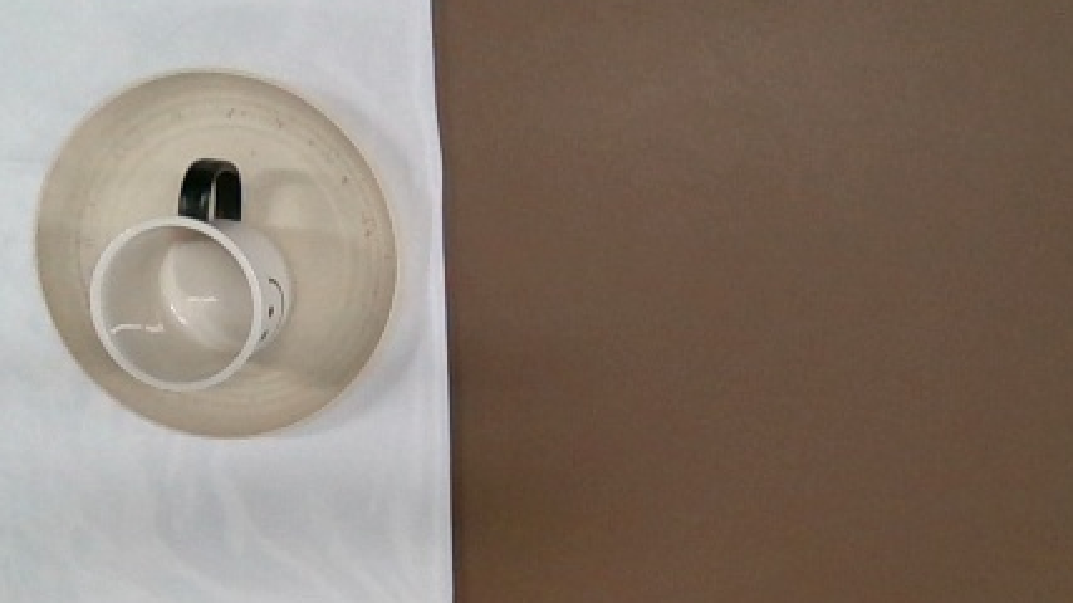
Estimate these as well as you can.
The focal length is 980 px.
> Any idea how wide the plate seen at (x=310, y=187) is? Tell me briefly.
The plate seen at (x=310, y=187) has a width of 22.0 centimeters.
